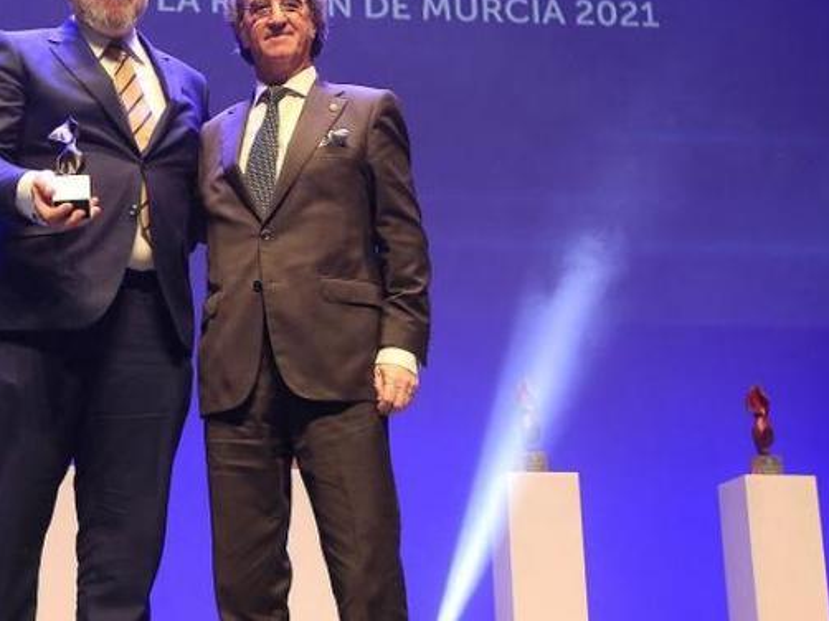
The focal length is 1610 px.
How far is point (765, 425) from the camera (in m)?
4.08
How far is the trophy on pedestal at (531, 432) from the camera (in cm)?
421.1
